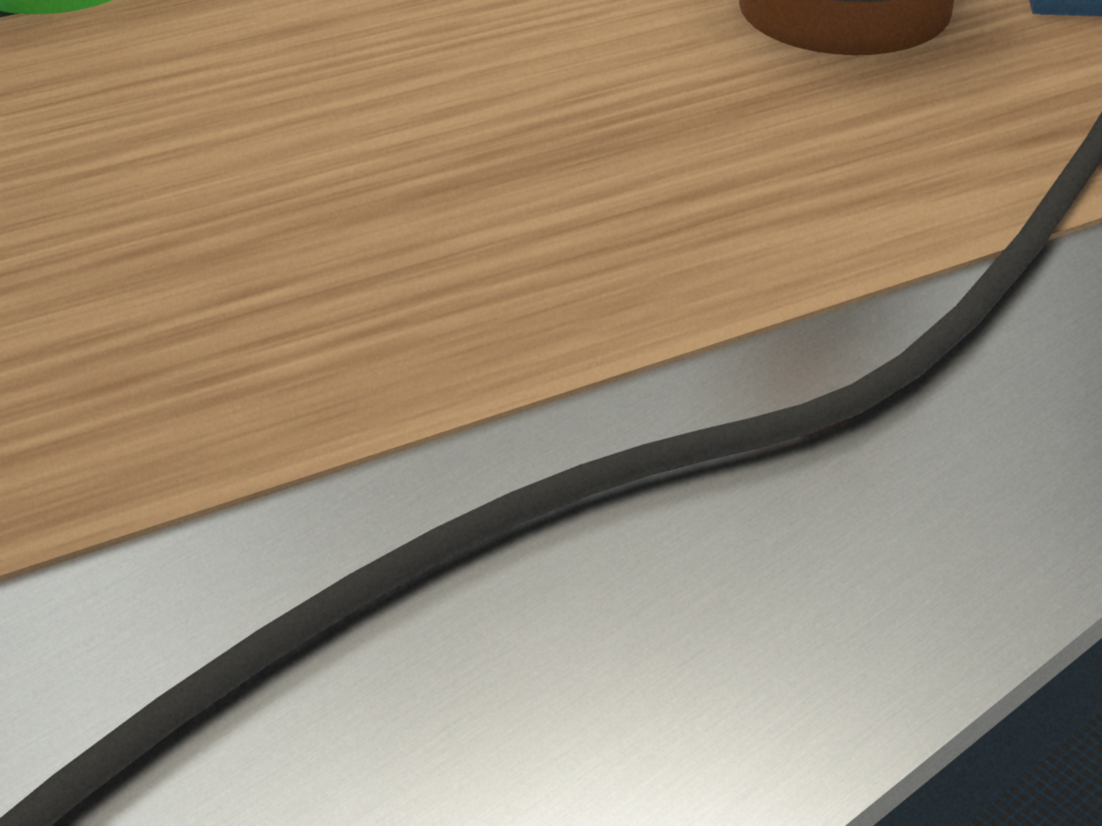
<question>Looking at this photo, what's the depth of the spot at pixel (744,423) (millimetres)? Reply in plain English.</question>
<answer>Close to 325 mm.</answer>
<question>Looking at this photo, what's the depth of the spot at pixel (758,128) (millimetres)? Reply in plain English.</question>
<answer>Close to 420 mm.</answer>
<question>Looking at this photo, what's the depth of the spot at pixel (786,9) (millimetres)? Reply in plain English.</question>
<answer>Close to 447 mm.</answer>
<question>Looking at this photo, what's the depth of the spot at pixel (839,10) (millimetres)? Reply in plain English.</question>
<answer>Close to 440 mm.</answer>
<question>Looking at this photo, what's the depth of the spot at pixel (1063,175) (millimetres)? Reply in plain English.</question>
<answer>Close to 391 mm.</answer>
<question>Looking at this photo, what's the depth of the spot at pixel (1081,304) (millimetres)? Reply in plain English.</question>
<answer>Close to 365 mm.</answer>
